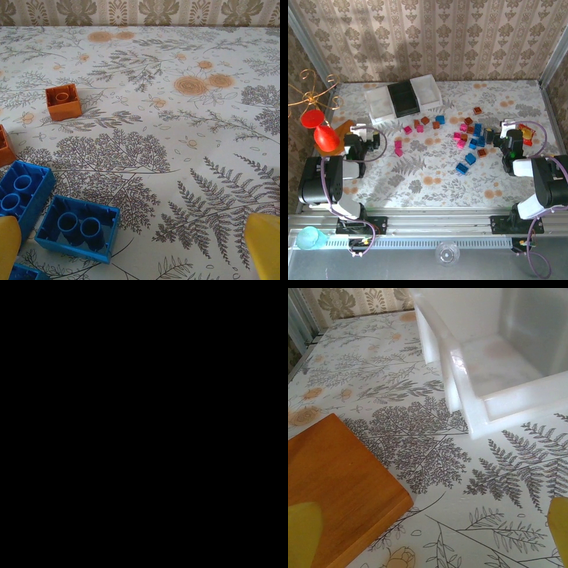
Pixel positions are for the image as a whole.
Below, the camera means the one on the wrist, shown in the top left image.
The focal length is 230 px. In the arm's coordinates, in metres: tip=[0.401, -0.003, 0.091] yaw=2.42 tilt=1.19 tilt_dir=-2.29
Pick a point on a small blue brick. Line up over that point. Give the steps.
Small blue brick: pixel (79, 228)
Spot straight below the gripper: (133, 272)
Gap right in the picture ≈ -0.035 m
Gap up in the picture ≈ 0.022 m
Picture right, in the arm's axes = (cos(yaw), sin(yaw)) = (cos(2.42), sin(2.42)) = (-0.751, 0.661)
Picture up, in the arm's axes = (-sin(yaw), cos(yaw)) = (-0.661, -0.751)
Move = gap right × picture right + gap up × picture up = -0.035 × (-0.751, 0.661) + 0.022 × (-0.661, -0.751) = (0.012, -0.040) m
Goal = tip + move = (0.401, -0.003) + (0.012, -0.040) = (0.413, -0.043) m
Distance to move = √(0.012² + (-0.040)²) = 0.042 m
Already lined up (within 0.02 m)? 0.042 ≥ 0.02, so no
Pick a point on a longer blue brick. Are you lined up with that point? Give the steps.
Longer blue brick: pixel (14, 195)
Spot straight below the gripper: (133, 272)
Gap right in the picture ≈ -0.084 m
Gap up in the picture ≈ 0.045 m
Picture right, in the arm's axes = (cos(yaw), sin(yaw)) = (cos(2.42), sin(2.42)) = (-0.751, 0.661)
Picture up, in the arm's axes = (-sin(yaw), cos(yaw)) = (-0.661, -0.751)
Move = gap right × picture right + gap up × picture up = -0.084 × (-0.751, 0.661) + 0.045 × (-0.661, -0.751) = (0.033, -0.089) m
Goal = tip + move = (0.401, -0.003) + (0.033, -0.089) = (0.434, -0.092) m
Distance to move = √(0.033² + (-0.089)²) = 0.095 m
Lined up (within 0.02 m)? 0.095 ≥ 0.02, so no
